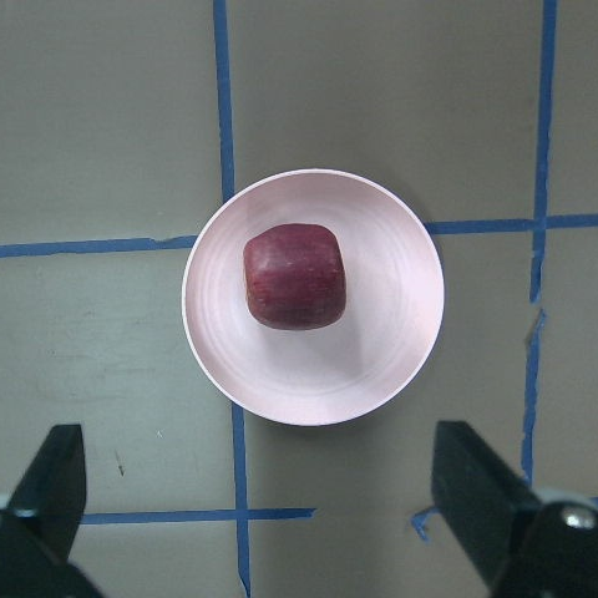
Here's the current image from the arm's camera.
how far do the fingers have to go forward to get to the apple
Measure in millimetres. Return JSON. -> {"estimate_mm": 228}
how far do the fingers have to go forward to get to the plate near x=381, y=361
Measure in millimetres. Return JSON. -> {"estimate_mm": 297}
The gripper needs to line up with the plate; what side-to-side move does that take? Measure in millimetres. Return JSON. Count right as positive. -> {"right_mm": 113}
